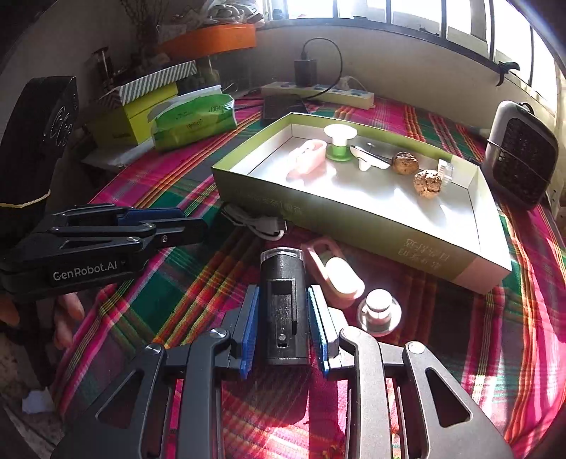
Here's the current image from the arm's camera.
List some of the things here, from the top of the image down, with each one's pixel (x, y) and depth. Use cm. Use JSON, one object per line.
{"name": "black power adapter", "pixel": [305, 69], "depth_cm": 36.7}
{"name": "white power strip", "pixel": [362, 99], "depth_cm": 34.3}
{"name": "green tissue pack", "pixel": [191, 121], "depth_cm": 27.3}
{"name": "green cardboard box", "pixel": [128, 124], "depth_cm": 30.7}
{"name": "pink plastic clip", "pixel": [306, 158], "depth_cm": 20.1}
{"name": "white USB cable", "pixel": [267, 228], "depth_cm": 15.7}
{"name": "green cardboard box", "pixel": [457, 236], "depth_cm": 14.7}
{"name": "pink plastic clip", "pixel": [340, 286], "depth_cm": 11.1}
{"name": "white round knob", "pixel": [379, 313], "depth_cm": 10.0}

